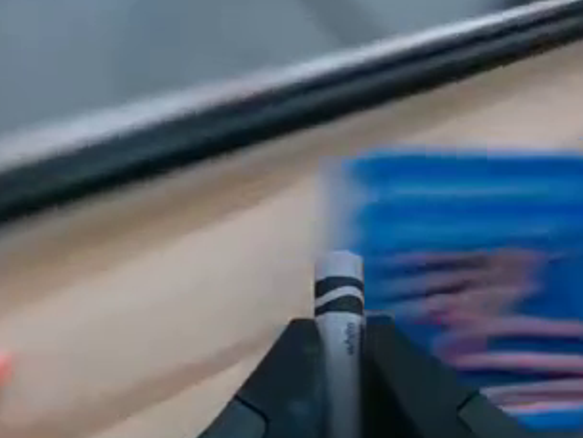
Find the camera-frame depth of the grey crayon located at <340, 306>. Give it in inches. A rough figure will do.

About 4in

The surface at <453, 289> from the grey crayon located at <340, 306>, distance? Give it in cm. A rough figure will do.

About 19cm

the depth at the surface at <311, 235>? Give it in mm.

About 286mm

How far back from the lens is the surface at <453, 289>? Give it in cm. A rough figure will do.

About 28cm

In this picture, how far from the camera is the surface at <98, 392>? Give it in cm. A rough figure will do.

About 22cm

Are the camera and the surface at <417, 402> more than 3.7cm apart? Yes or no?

Yes

